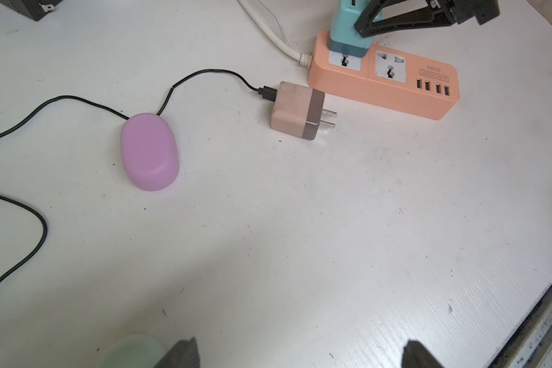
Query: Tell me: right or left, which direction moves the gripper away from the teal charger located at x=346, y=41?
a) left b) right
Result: a)
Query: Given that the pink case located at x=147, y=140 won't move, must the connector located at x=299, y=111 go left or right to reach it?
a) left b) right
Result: a)
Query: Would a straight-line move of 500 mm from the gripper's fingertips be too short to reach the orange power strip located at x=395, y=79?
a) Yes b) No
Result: b)
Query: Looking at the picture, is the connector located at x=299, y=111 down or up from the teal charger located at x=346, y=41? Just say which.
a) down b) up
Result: a)
